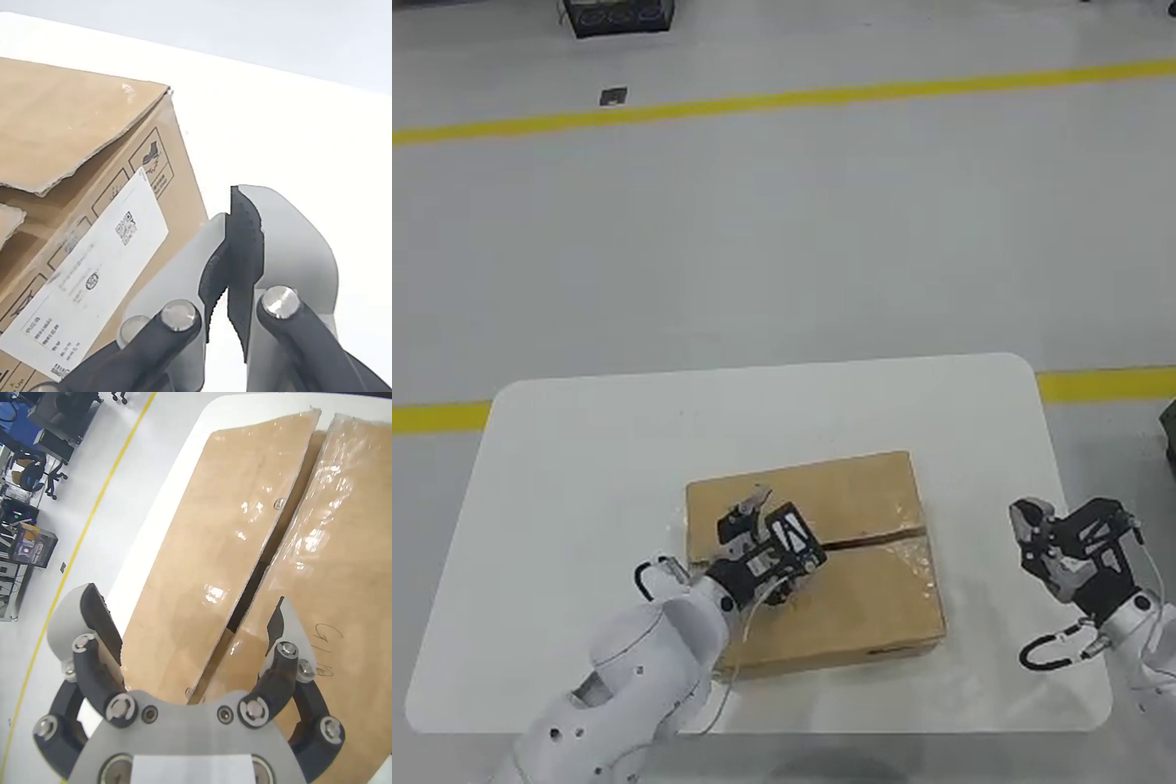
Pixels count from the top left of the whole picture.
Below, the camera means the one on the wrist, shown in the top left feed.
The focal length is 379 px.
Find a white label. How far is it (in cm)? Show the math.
Position in the image: (83, 278)
Edge pixels: (28, 364), (158, 204)
Span in pixels = sqrt((158 - 28)**2 + (364 - 204)**2) = 206 px
True span ~ 11.9 cm
Depth = focal length * true span / span in pixels = 379 * 11.9 / 206 = 21.9 cm
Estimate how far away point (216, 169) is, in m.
0.431
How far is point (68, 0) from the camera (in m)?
2.186
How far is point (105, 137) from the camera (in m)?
0.210
